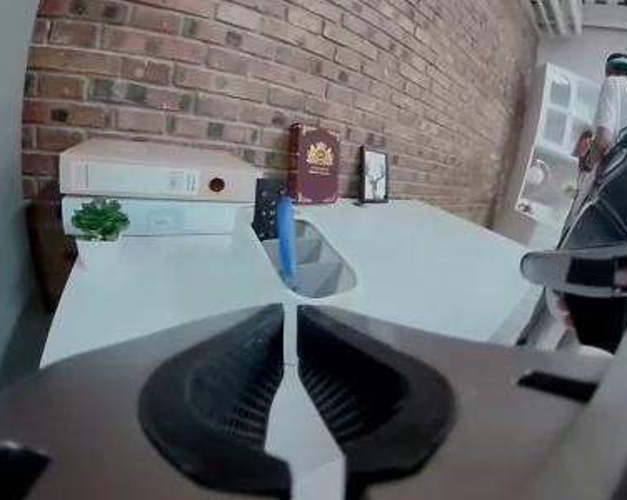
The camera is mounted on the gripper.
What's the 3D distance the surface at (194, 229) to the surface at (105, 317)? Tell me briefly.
~21.6 cm

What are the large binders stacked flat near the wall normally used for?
They are normally used for storing and organizing papers.

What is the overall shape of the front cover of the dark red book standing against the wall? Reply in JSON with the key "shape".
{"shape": "rectangle"}

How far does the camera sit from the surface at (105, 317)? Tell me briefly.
Looks like 21.8 cm.

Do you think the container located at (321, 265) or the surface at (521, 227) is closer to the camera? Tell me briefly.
It looks like the container located at (321, 265) is nearer.

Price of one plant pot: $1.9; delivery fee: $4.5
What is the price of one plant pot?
$1.9

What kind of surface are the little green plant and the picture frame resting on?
A white tabletop

